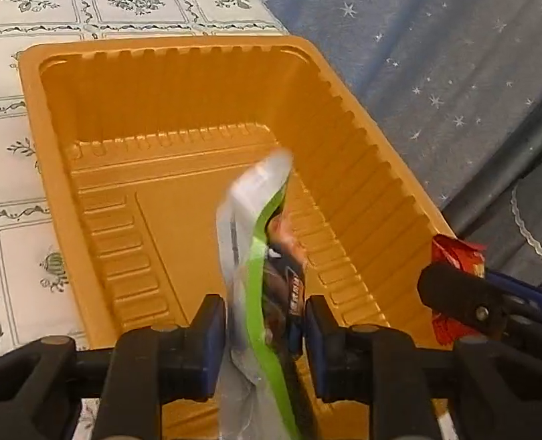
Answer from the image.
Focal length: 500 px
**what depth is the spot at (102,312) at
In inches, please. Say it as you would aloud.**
Seven inches

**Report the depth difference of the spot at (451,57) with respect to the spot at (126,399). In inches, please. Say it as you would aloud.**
Thirty-nine inches

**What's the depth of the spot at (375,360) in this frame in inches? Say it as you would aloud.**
Four inches

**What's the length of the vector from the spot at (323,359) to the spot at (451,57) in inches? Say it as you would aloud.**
Forty-four inches

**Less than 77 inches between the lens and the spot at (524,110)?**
Yes

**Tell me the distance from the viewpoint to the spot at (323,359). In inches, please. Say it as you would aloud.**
Four inches

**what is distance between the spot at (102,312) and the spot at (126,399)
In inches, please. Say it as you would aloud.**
Five inches

